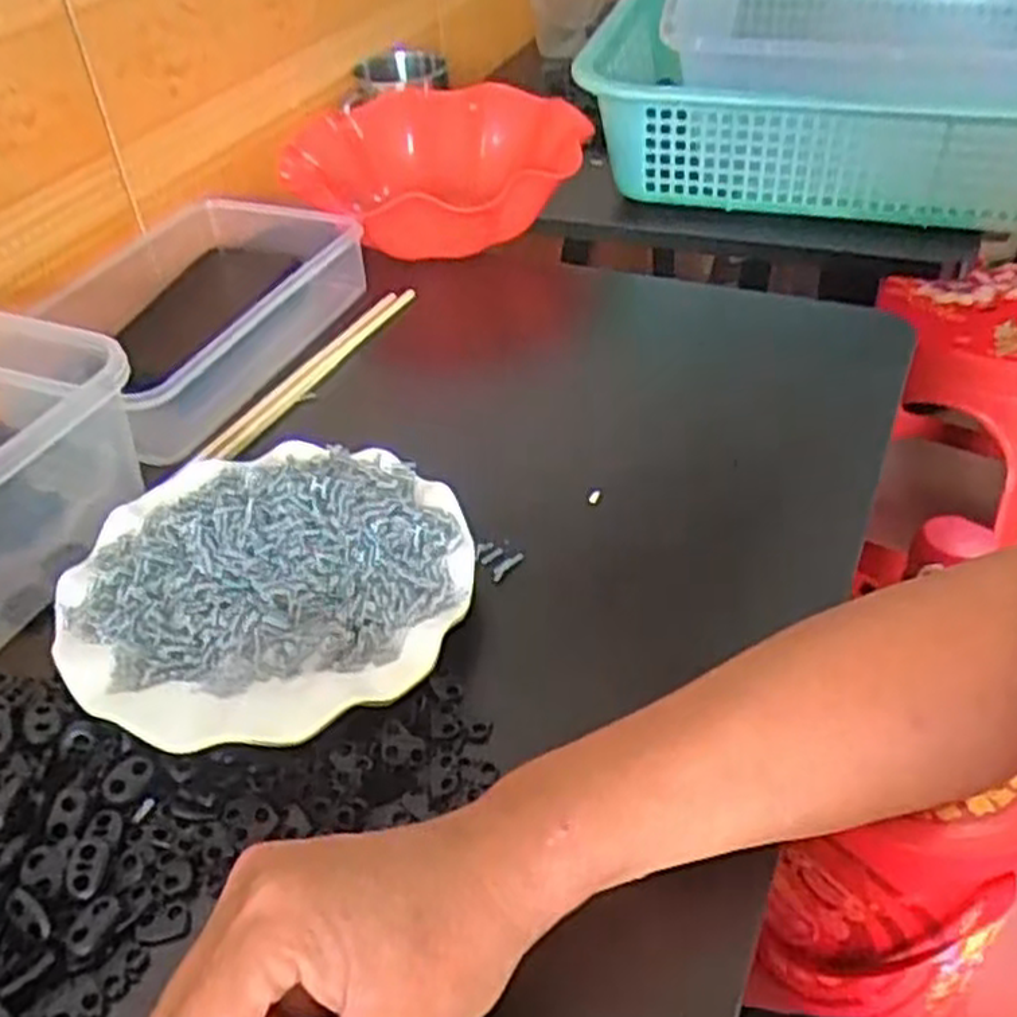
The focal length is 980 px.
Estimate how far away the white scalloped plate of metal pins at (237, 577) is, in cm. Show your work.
Opposite edges: (54, 595), (472, 595)
Physical size: about 19.2 cm
Size in pixels = 472 - 54 = 418 px
Depth = focal length * physical size / size in pixels = 980 * 19.2 / 418 = 45.0 cm
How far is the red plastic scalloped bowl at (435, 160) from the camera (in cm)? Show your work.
Opposite edges: (280, 156), (594, 133)
Physical size: about 24.5 cm
Size in pixels = sqrt((594 - 280)^2 + (156 - 133)^2) = 315 px
Depth = focal length * physical size / size in pixels = 980 * 24.5 / 315 = 76.2 cm
